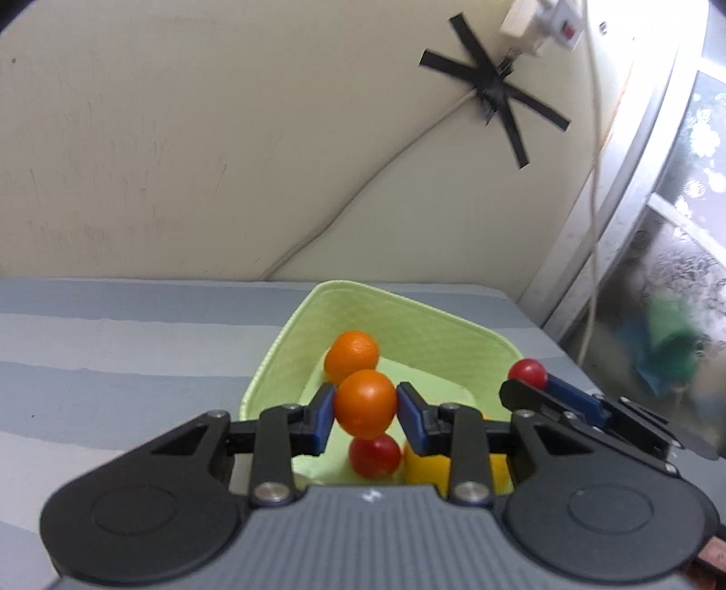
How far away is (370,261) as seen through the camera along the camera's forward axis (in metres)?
0.381

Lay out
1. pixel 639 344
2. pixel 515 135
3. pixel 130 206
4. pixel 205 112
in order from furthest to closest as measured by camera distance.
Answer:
1. pixel 639 344
2. pixel 515 135
3. pixel 130 206
4. pixel 205 112

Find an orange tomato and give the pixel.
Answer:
(365, 402)

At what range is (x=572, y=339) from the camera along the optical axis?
521 millimetres

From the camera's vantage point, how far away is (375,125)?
0.908 ft

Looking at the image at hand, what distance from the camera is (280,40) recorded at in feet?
0.641

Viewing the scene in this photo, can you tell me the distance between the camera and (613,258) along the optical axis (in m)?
0.429

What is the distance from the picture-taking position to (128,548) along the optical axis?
35mm

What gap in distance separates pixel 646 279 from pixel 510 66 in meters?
0.365

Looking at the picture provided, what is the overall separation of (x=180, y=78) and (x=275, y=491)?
0.927 ft

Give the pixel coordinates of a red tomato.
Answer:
[375,455]

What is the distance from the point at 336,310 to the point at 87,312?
21.8 centimetres

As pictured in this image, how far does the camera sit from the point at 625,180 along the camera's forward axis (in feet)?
1.254

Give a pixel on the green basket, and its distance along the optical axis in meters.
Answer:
(435, 331), 0.272 meters

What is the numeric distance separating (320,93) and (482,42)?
0.172 metres

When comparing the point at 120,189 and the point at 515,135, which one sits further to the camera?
the point at 515,135

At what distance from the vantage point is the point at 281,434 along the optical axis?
8.8 cm

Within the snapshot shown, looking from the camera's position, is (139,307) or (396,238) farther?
(396,238)

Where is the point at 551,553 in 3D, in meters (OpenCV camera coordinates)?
(0.030, 0.040, 0.040)

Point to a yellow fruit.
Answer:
(427, 468)

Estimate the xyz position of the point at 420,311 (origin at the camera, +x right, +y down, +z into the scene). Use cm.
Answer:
(3.9, -0.1, 26.7)
